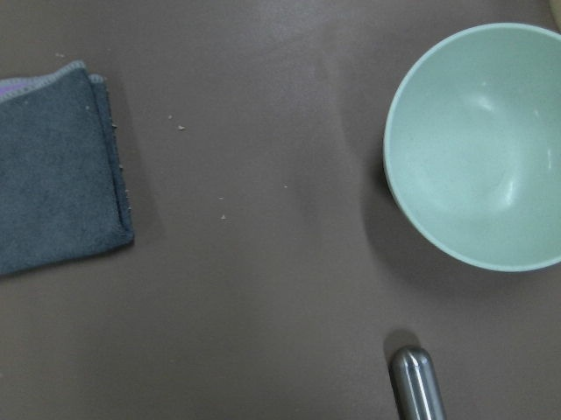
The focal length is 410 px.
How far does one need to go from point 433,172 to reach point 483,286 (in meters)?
0.081

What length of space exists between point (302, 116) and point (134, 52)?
0.385 feet

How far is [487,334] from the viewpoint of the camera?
0.263 metres

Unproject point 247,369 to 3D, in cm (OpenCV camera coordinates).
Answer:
(-2.2, 10.4, 26.2)

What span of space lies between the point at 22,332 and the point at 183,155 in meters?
0.157

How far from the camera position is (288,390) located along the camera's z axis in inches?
10.33

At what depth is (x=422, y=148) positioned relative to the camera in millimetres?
259

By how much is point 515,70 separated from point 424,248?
0.389 ft

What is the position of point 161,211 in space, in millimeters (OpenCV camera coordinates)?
(-78, 2, 263)

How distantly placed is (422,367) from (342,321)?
55 millimetres

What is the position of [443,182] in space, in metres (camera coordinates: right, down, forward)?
(0.103, -0.017, 0.259)

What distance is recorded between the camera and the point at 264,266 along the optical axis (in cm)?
26.3

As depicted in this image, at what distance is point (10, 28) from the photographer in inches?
10.38

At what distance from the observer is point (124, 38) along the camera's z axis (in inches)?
10.39

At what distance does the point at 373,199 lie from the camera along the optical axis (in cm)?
26.4

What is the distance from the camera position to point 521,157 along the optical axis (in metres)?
0.255

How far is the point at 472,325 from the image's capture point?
0.263 metres

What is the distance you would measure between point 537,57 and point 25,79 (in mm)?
305
